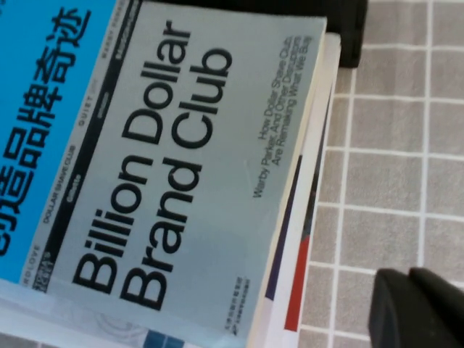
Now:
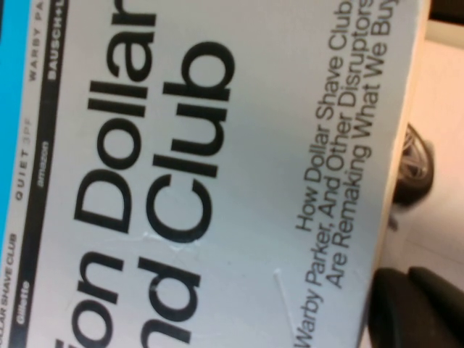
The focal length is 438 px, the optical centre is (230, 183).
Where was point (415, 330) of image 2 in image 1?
on the gripper
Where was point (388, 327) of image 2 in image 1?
on the gripper
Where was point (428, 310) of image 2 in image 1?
on the gripper
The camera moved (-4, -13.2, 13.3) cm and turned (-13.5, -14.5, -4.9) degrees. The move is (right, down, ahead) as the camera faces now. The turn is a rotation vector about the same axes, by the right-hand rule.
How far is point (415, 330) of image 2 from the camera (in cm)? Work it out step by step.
Match in image 1: it moves with the camera, so can't triangulate
Depth by eye ~ 8.5 cm
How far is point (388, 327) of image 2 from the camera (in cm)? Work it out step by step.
Match in image 1: it moves with the camera, so can't triangulate
Depth by eye ~ 9.3 cm
